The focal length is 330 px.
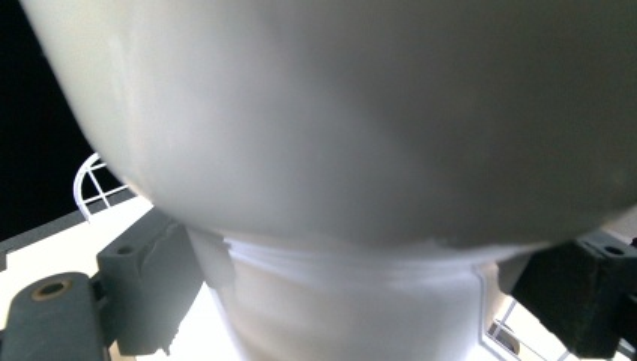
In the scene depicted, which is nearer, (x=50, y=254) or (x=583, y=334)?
(x=583, y=334)

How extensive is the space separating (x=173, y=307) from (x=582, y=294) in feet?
0.29

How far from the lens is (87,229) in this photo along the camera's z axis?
1.793 feet

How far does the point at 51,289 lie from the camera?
62 mm

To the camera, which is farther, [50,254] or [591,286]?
[50,254]

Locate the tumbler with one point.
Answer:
[338, 113]

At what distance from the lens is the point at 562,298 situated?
71 millimetres

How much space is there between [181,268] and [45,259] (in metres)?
0.58

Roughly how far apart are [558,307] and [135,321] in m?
0.09

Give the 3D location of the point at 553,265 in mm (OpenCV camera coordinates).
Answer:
(53, 19, 72)

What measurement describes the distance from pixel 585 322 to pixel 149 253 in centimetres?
9.1

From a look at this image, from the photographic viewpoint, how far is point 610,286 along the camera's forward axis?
0.210 feet

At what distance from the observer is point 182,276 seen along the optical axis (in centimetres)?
7.9

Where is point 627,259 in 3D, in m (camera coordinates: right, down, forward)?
(0.060, 0.015, 0.063)

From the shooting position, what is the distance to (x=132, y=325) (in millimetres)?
69

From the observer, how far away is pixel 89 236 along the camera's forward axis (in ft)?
1.74

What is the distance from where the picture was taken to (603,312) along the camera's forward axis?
0.07 metres
